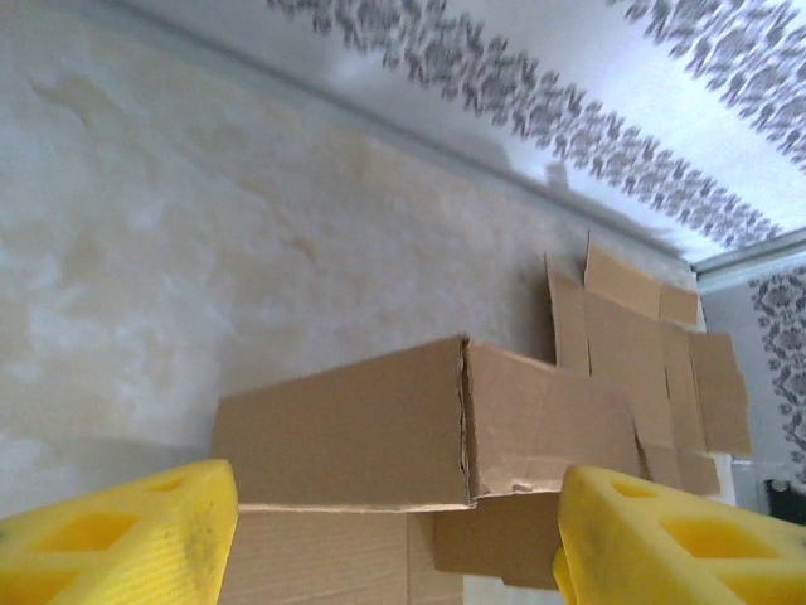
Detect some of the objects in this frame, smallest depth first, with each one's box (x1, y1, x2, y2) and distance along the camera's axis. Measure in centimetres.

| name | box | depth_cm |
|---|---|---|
| open cardboard box | [213, 247, 749, 605] | 15.6 |
| flattened cardboard box | [213, 337, 640, 587] | 16.0 |
| flattened cardboard box | [218, 512, 462, 605] | 27.5 |
| flattened cardboard box | [548, 246, 752, 495] | 54.9 |

